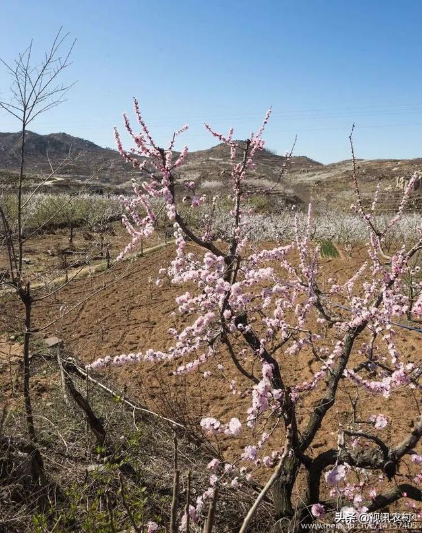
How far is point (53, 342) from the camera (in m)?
5.867
